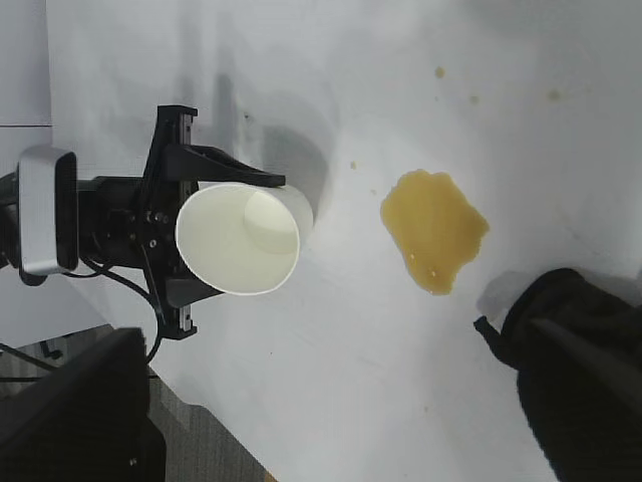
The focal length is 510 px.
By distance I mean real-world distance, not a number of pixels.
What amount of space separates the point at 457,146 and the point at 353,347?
0.524 feet

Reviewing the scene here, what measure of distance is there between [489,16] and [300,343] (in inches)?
10.31

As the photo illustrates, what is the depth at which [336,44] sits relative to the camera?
1.102 ft

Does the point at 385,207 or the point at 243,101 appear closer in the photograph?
the point at 385,207

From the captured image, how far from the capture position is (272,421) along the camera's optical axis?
1.448 feet

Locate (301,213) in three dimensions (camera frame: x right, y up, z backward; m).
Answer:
(-0.014, 0.010, -0.322)

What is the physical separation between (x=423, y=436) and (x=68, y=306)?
2.513 feet

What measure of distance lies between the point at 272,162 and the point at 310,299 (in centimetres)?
10.9

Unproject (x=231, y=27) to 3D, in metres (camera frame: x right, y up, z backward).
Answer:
(-0.074, 0.159, -0.409)

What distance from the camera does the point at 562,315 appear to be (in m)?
0.236

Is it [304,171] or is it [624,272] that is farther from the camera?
[304,171]

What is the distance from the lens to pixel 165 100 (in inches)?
19.42

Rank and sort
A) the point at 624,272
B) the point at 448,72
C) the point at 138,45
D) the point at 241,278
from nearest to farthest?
1. the point at 624,272
2. the point at 448,72
3. the point at 241,278
4. the point at 138,45

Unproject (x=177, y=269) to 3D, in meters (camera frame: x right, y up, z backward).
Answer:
(-0.095, -0.026, -0.333)

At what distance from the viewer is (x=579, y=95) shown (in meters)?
0.239

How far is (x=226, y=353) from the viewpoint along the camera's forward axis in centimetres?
48.0

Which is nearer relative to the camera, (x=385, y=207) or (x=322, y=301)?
(x=385, y=207)

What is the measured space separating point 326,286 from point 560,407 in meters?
0.283

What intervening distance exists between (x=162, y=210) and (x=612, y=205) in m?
0.245

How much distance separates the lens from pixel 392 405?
0.343m

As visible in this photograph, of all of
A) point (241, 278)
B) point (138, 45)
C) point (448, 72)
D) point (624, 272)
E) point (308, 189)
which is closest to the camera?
point (624, 272)

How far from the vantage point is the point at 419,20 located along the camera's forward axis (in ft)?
0.955

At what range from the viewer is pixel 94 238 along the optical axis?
321 millimetres
